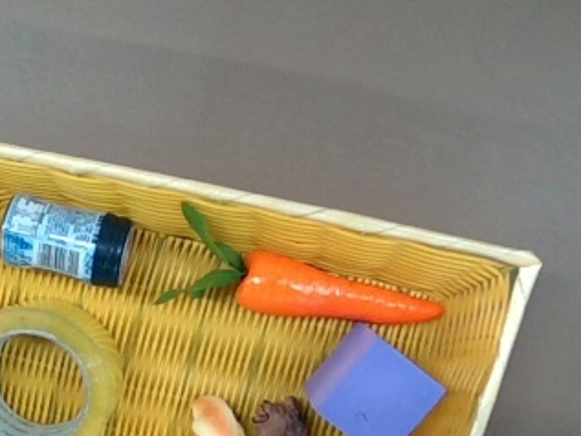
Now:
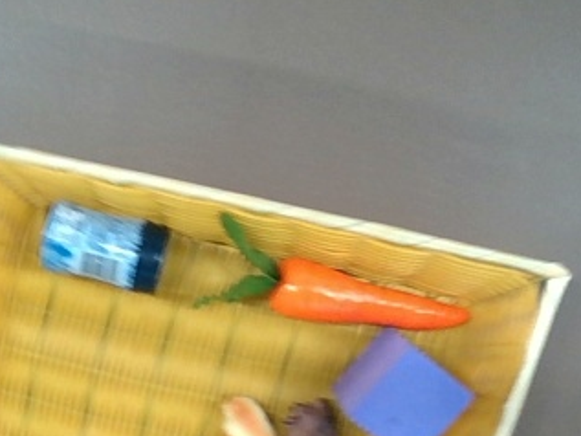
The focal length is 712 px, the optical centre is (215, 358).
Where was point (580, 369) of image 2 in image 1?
[559, 366]
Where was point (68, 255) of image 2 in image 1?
[27, 247]
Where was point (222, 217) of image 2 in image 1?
[183, 207]
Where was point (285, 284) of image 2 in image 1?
[249, 277]
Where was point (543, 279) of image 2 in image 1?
[513, 268]
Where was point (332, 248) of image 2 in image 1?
[297, 238]
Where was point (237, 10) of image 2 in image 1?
[200, 2]
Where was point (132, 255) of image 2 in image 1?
[92, 246]
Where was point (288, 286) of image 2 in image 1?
[253, 279]
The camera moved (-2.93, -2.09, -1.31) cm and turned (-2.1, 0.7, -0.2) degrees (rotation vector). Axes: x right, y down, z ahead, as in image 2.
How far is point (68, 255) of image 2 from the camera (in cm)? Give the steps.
In image 1: (27, 247)
Lens distortion: small
Corrected for the turn = (27, 247) rotated by (2.1, -0.7, 0.2) degrees = (17, 219)
Disparity in x = 17 − 68 = -51 px
Pixels from centre = 17 − 215 = -198 px
Depth = (focal length × move right − pixels from centre × move ahead) / disparity = (712 × (-2.93) − (-198) × (-1.31)) / (-51) = (-2086.16 − 259.38) / (-51) = -2345.54 / (-51) = 46.0 cm
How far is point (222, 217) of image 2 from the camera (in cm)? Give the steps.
In image 1: (183, 207)
Lens distortion: small
Corrected for the turn = (183, 207) rotated by (2.1, -0.7, 0.2) degrees = (175, 179)
Disparity in x = 175 − 222 = -47 px
Pixels from centre = 175 − 215 = -40 px
Depth = (focal length × move right − pixels from centre × move ahead) / disparity = (712 × (-2.93) − (-40) × (-1.31)) / (-47) = (-2086.16 − 52.4) / (-47) = -2138.56 / (-47) = 45.5 cm
